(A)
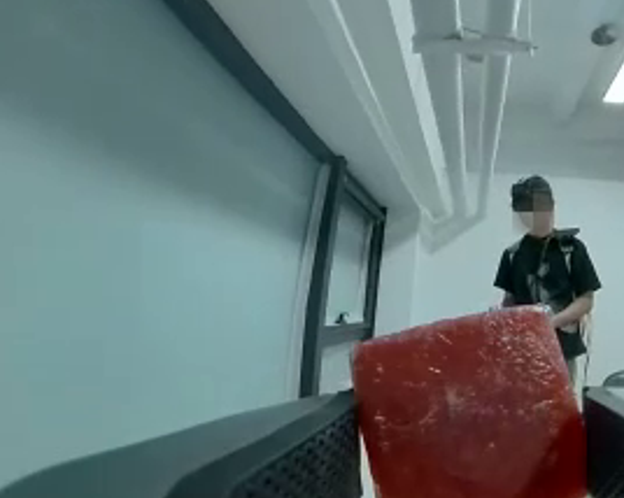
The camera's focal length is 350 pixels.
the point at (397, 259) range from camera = 8.1 feet
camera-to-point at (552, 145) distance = 9.7 feet
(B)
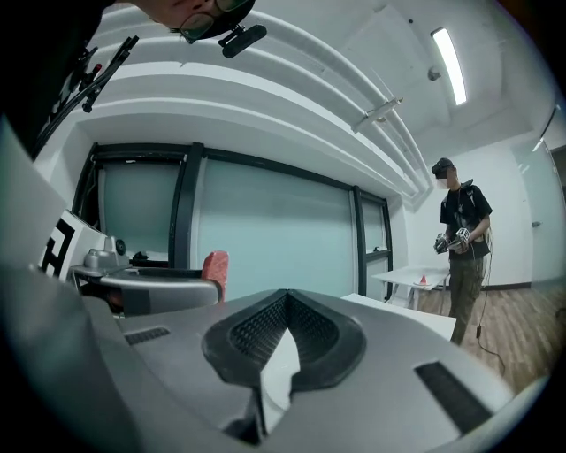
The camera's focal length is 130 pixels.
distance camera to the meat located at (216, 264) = 0.4 feet
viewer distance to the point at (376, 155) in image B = 3.9 feet
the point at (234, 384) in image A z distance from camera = 4.2 feet
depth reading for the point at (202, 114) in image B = 1.8 feet
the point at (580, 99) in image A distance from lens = 8.8 feet
